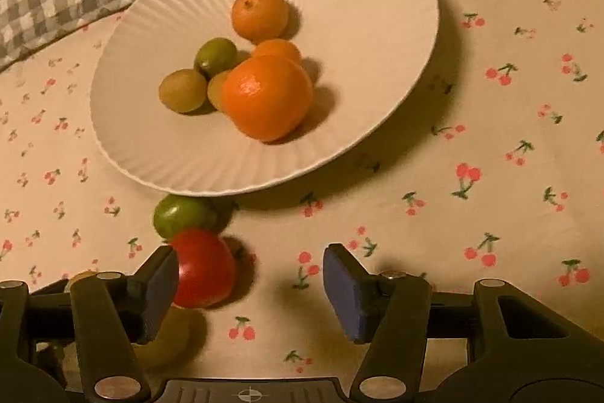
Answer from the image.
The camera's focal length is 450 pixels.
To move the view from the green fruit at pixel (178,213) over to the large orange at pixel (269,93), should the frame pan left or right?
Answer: right
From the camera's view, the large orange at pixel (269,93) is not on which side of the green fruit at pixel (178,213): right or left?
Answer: left
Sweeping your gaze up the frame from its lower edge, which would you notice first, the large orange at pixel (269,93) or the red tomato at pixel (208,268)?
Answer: the red tomato
